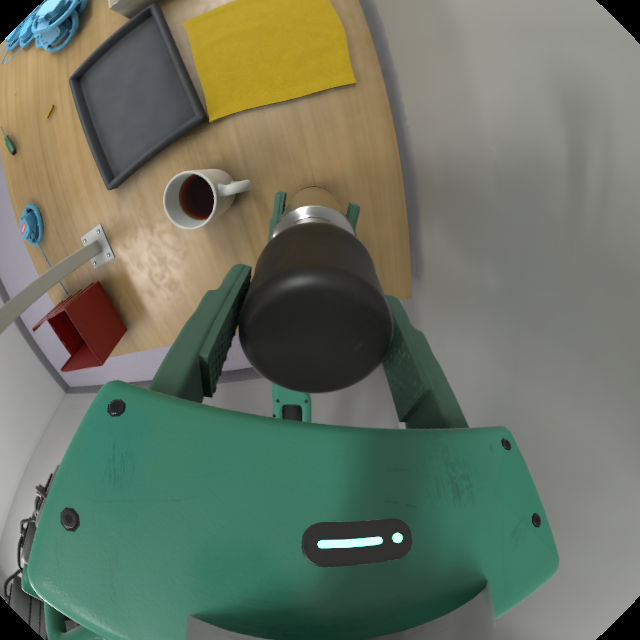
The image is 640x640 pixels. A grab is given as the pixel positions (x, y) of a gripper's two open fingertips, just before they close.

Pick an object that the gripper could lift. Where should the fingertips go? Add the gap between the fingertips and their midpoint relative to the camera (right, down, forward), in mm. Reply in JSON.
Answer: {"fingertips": [[198, 164], [214, 224]], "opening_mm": 90, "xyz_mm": [-154, -170, 293]}

